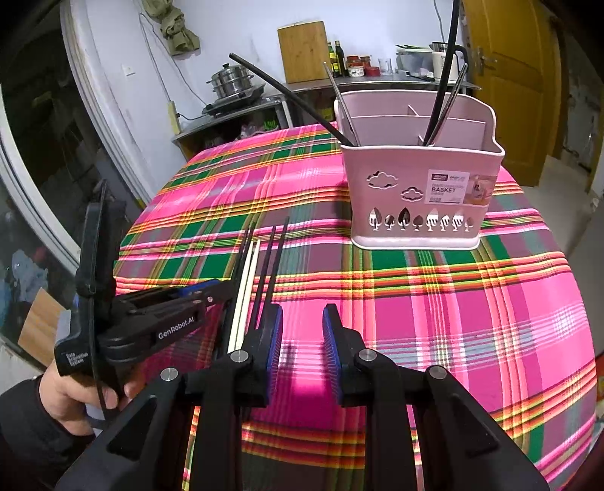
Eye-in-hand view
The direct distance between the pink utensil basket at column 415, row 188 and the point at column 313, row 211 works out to 0.143 meters.
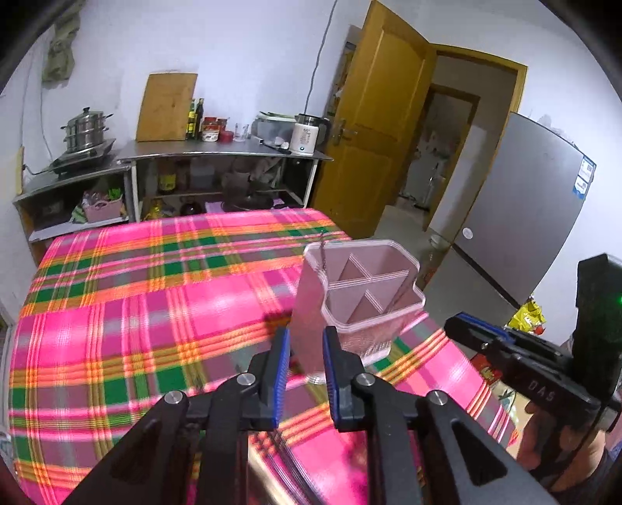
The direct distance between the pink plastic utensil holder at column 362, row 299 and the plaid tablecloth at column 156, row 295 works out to 0.304 meters.
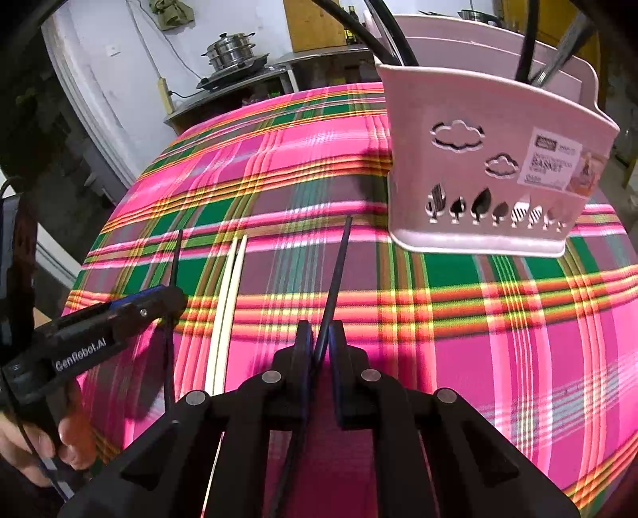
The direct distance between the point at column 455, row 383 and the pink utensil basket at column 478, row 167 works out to 0.107 meters.
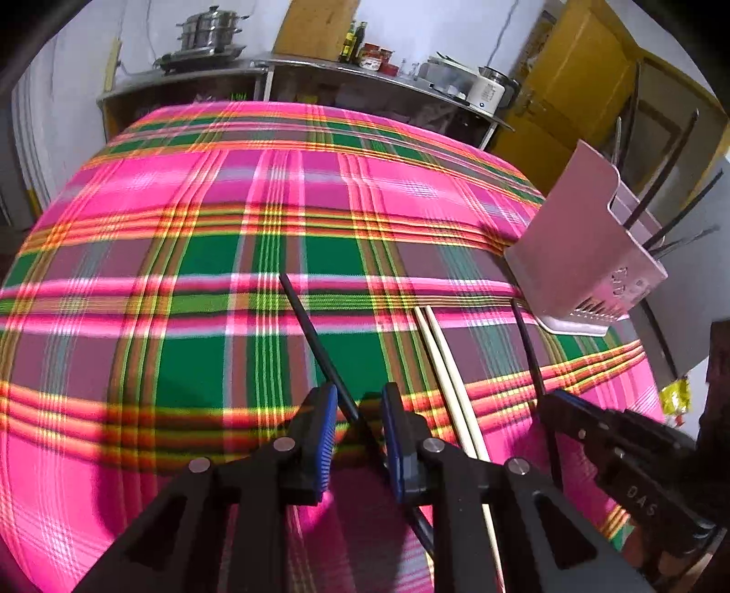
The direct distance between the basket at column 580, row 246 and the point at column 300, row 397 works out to 0.218 meters.
